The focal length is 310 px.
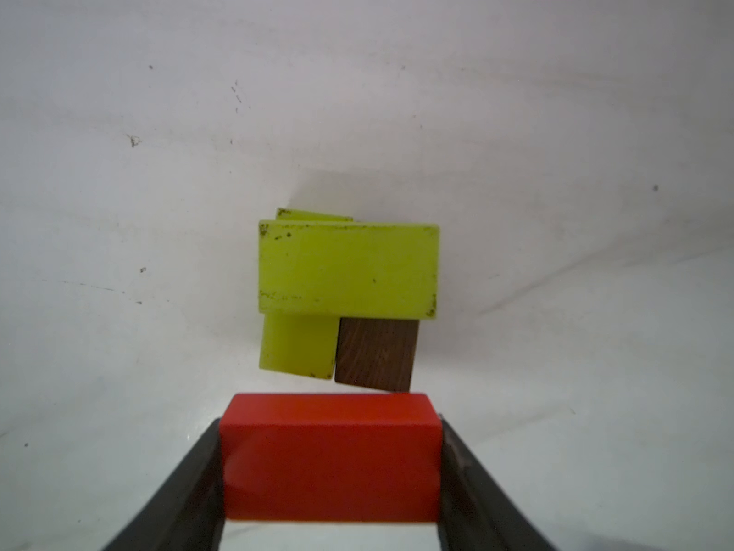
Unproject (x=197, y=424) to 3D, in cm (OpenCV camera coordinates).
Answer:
(-7.8, 6.3, 13.5)

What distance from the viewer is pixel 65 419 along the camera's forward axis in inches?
5.12

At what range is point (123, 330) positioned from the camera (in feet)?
0.419

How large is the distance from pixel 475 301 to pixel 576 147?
7.0 centimetres

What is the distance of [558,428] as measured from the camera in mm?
145

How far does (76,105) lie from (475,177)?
174 millimetres

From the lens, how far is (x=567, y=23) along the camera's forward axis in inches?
5.05

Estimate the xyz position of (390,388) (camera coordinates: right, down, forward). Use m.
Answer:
(0.008, 0.041, 0.123)

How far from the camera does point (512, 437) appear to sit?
0.144 m

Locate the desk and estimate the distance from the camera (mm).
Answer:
(89, 143), 118 mm

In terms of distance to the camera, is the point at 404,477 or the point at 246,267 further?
the point at 246,267

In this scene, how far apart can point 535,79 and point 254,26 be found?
0.381 feet

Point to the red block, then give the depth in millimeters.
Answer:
(330, 467), 83 millimeters

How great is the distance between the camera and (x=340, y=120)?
0.125 m

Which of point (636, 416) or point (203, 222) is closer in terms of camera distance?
point (203, 222)

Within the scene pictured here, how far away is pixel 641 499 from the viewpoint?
0.494ft

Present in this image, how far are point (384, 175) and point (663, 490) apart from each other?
17.1 centimetres

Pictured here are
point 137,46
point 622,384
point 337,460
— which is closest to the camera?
point 337,460

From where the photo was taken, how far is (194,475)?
0.068 meters
